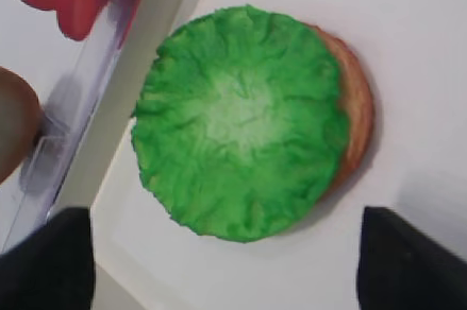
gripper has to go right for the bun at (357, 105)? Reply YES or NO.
YES
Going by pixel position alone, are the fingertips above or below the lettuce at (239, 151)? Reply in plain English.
The fingertips appear below the lettuce at (239, 151) in the photo.
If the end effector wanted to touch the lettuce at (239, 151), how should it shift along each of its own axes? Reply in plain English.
The gripper should go 0.7 cm right, 2.2 cm down and 10.4 cm forward.
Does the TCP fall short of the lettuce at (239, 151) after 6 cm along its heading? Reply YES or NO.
YES
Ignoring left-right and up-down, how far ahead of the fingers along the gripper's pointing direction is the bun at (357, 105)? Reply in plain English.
Estimated 11.6 cm.
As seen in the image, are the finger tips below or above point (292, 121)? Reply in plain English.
The finger tips appear below point (292, 121) in the image.
